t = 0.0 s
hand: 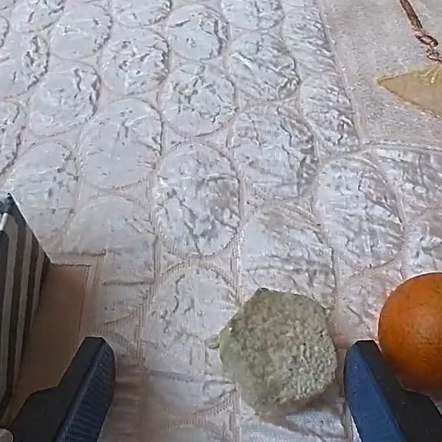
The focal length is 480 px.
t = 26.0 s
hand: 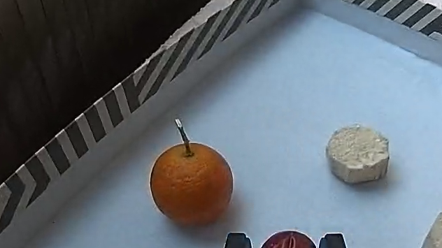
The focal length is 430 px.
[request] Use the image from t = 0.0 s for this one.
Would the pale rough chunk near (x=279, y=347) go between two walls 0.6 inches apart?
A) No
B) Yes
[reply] A
